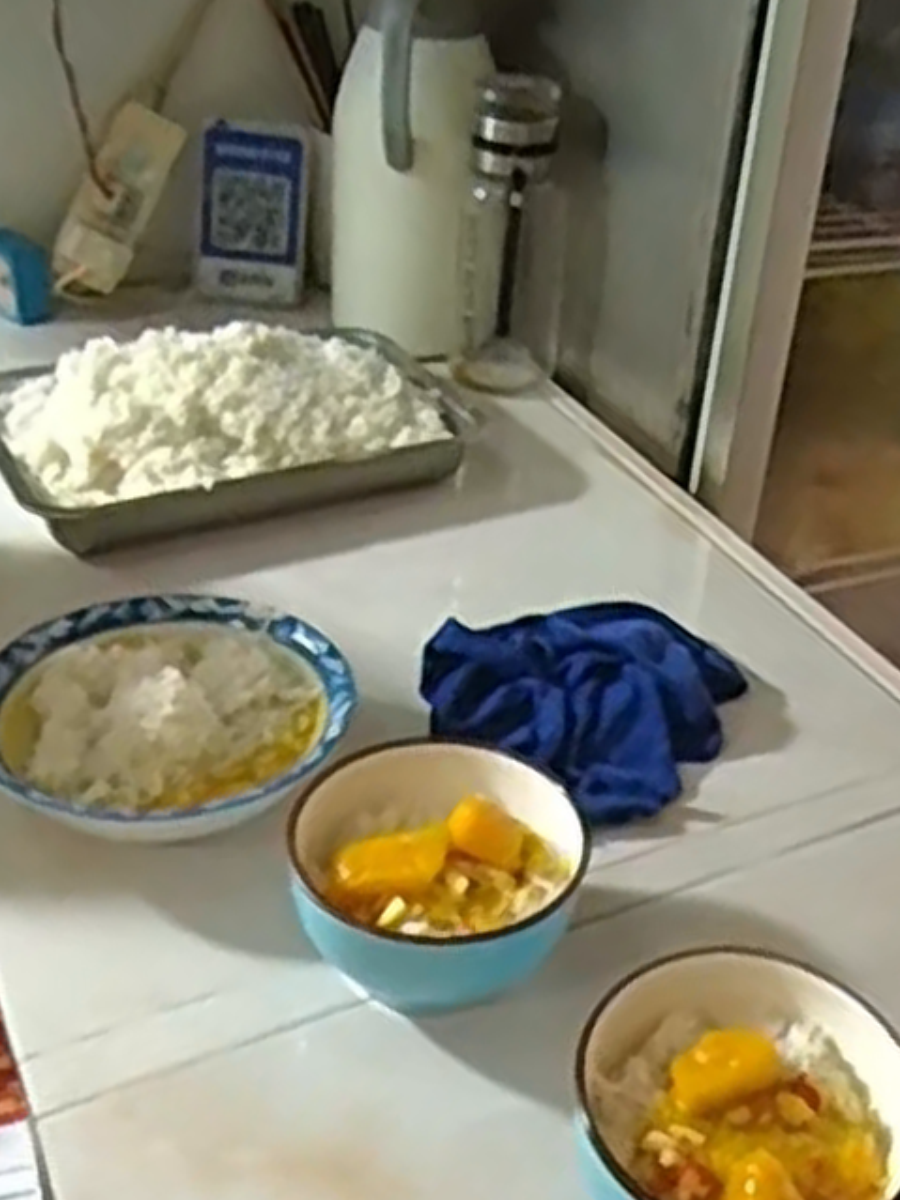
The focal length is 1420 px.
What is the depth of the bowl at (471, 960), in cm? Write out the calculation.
Endpoints: (287, 855), (590, 855)
Real size ≈ 13.2 cm
Apparent size = 590 − 287 = 303 px
Depth = focal length × real size ÷ apparent size = 1420 × 13.2 ÷ 303 = 61.9 cm
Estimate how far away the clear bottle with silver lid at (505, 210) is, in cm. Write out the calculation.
Endpoints: (524, 73), (501, 394)
Real size ≈ 24.8 cm
Apparent size = √((524 − 501)² + (394 − 73)²) = 322 px
Depth = focal length × real size ÷ apparent size = 1420 × 24.8 ÷ 322 = 109.4 cm
